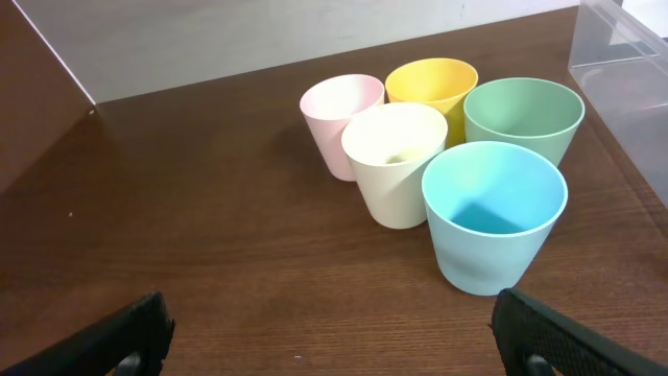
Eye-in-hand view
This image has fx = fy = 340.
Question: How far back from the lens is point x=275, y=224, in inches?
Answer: Looks like 12.8 inches.

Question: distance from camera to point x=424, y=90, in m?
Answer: 0.330 metres or so.

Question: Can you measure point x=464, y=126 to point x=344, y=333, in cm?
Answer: Best guess: 17.7 centimetres.

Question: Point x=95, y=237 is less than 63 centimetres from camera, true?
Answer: Yes

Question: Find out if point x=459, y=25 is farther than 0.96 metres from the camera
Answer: No

